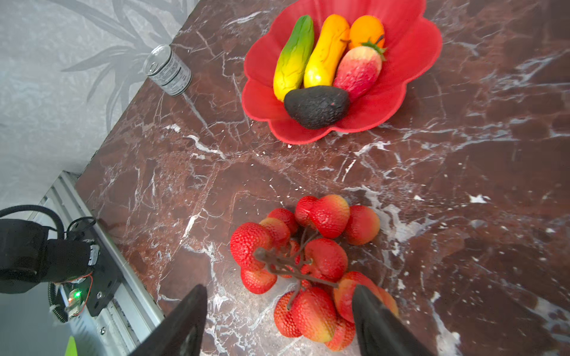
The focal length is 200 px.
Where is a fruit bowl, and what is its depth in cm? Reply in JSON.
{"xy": [412, 43], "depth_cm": 24.0}
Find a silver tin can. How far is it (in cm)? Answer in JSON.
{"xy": [165, 68], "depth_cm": 40.6}
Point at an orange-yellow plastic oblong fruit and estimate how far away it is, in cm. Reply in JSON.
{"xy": [327, 52], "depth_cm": 28.0}
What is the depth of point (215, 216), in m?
0.31
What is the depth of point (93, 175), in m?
0.48
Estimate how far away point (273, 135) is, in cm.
32.2
